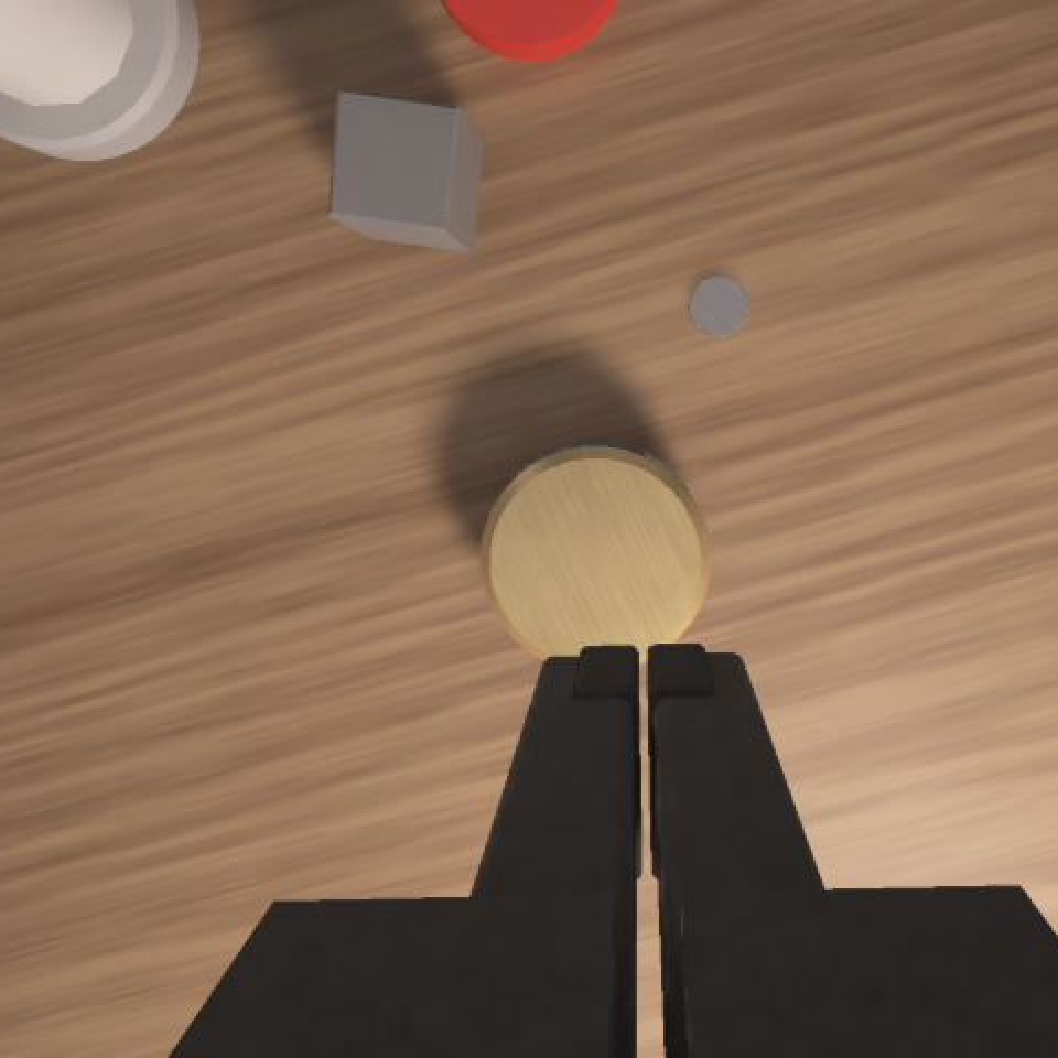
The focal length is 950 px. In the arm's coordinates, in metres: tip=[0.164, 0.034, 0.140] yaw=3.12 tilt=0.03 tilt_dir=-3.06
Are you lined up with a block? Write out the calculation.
Block: pixel (406, 170)
Spot straight below the gripper: (624, 509)
Error right in the picture ≈ -0.066 m
Error up in the picture ≈ 0.113 m
Picture right, in the arm's axes = (cos(yaw), sin(yaw)) = (cos(3.12), sin(3.12)) = (-1.000, 0.022)
Picture up, in the arm's axes = (-sin(yaw), cos(yaw)) = (-0.022, -1.000)
Move = error right × picture right + error up × picture up = -0.066 × (-1.000, 0.022) + 0.113 × (-0.022, -1.000) = (0.064, -0.114) m
New position = tip + move = (0.164, 0.034) + (0.064, -0.114) = (0.228, -0.080) m
Length of the move = √(0.064² + (-0.114)²) = 0.131 m
Lined up (within 0.02 m)? 0.131 ≥ 0.02, so no
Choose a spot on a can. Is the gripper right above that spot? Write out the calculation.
Can: pixel (594, 552)
Spot straight below the gripper: (624, 509)
Error right in the picture ≈ -0.011 m
Error up in the picture ≈ -0.015 m
Picture right, in the arm's axes = (cos(yaw), sin(yaw)) = (cos(3.12), sin(3.12)) = (-1.000, 0.022)
Picture up, in the arm's axes = (-sin(yaw), cos(yaw)) = (-0.022, -1.000)
Move = error right × picture right + error up × picture up = -0.011 × (-1.000, 0.022) + (-0.015) × (-0.022, -1.000) = (0.011, 0.015) m
New position = tip + move = (0.164, 0.034) + (0.011, 0.015) = (0.175, 0.049) m
Length of the move = √(0.011² + 0.015²) = 0.019 m
Lined up (within 0.02 m)? 0.019 < 0.02, so yes
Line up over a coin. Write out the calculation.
Coin: pixel (719, 305)
Spot straight below the gripper: (624, 509)
Error right in the picture ≈ 0.038 m
Error up in the picture ≈ 0.074 m
Picture right, in the arm's axes = (cos(yaw), sin(yaw)) = (cos(3.12), sin(3.12)) = (-1.000, 0.022)
Picture up, in the arm's axes = (-sin(yaw), cos(yaw)) = (-0.022, -1.000)
Move = error right × picture right + error up × picture up = 0.038 × (-1.000, 0.022) + 0.074 × (-0.022, -1.000) = (-0.040, -0.073) m
New position = tip + move = (0.164, 0.034) + (-0.040, -0.073) = (0.124, -0.039) m
Length of the move = √((-0.040)² + (-0.073)²) = 0.083 m
Lined up before the move (within 0.02 m)? 0.083 ≥ 0.02, so no
